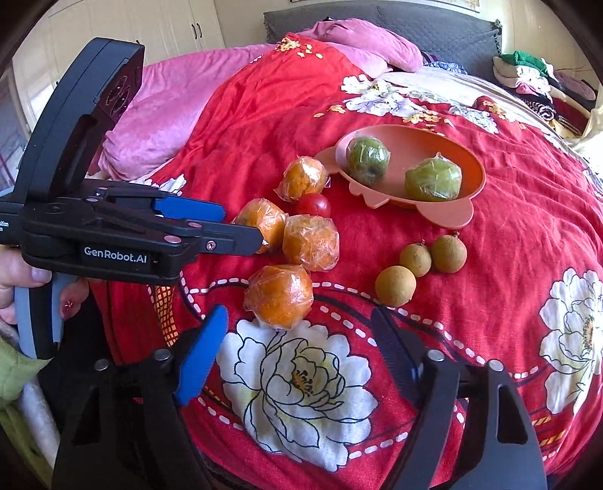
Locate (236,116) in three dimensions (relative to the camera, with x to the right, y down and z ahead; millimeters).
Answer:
(-108, -231, 347)

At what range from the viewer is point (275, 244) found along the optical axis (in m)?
0.16

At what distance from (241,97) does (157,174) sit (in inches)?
7.73

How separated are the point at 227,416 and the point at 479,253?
7.65 inches

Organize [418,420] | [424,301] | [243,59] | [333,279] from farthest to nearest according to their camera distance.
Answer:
1. [243,59]
2. [333,279]
3. [424,301]
4. [418,420]

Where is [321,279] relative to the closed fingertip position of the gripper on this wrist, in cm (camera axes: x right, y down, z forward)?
(1.4, -1.6, 2.1)

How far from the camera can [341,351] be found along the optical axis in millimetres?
115

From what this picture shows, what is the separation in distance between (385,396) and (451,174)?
15.8cm

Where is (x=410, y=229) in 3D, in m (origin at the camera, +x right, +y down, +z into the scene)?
(0.084, -0.015, 0.158)

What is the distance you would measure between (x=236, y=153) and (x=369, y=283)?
22.9cm

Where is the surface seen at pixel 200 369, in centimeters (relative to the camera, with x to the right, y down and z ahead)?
(-3.8, 4.7, 7.5)

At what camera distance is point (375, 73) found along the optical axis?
1.857 ft

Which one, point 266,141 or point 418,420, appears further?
point 266,141

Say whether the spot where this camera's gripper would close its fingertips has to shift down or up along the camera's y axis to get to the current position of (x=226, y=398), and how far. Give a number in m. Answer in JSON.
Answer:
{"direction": "down", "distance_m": 0.051}

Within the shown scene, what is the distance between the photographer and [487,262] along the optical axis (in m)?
0.12

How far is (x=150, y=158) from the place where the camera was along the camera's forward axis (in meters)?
0.33

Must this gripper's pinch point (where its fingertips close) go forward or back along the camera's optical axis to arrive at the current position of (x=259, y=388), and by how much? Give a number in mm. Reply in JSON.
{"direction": "back", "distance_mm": 20}

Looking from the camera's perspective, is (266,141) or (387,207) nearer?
(387,207)

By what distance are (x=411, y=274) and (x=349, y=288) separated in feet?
0.13

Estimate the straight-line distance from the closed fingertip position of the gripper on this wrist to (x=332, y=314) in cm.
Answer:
1.9

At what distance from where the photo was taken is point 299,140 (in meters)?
0.26

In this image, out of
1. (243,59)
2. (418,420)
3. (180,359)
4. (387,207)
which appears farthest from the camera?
(243,59)

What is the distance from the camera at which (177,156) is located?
34.0 centimetres

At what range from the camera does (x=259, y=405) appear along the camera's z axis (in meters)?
0.10

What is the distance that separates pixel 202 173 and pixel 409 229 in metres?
0.21

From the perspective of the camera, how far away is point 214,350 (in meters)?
0.09

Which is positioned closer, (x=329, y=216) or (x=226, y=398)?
(x=226, y=398)
